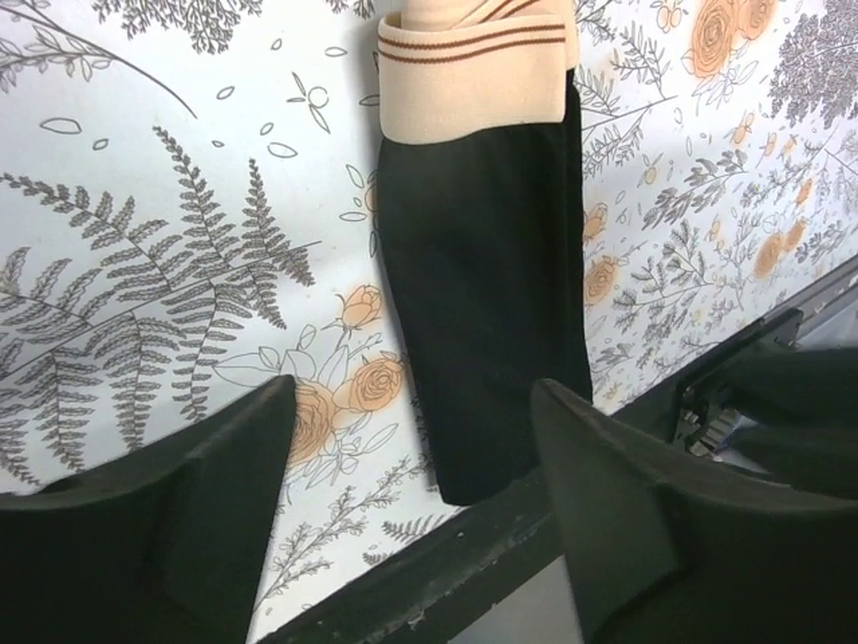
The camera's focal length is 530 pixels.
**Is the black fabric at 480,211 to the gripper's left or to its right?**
Right, as far as I can tell.

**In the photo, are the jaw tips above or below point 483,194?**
The jaw tips appear below point 483,194 in the photo.

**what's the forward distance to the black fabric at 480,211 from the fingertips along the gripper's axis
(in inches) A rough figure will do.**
Roughly 4 in ahead of the tips.

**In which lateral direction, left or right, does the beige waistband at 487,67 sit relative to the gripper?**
It's right for the beige waistband at 487,67.

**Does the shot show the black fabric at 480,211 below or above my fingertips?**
In the shot, the black fabric at 480,211 is above the fingertips.

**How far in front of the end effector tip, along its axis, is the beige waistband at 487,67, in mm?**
Roughly 92 mm ahead of the tips.

